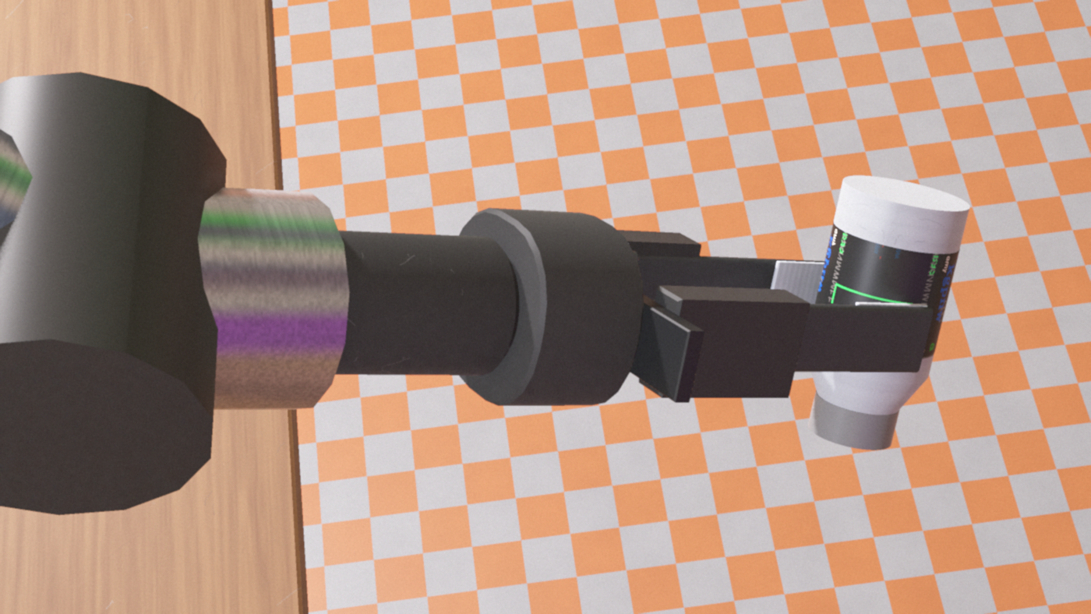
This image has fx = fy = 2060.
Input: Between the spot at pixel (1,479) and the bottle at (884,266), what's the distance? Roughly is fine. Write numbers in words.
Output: thirty centimetres
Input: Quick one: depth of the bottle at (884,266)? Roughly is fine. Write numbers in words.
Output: sixty-nine centimetres
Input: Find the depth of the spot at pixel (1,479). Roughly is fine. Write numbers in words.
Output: fifty-six centimetres
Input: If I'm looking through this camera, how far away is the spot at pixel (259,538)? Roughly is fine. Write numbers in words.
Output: one hundred ten centimetres
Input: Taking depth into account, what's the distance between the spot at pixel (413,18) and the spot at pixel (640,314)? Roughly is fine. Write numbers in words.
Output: one hundred ninety-one centimetres
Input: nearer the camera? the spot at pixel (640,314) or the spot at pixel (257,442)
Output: the spot at pixel (640,314)
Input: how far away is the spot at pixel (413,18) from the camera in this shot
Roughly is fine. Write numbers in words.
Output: two hundred fifty centimetres
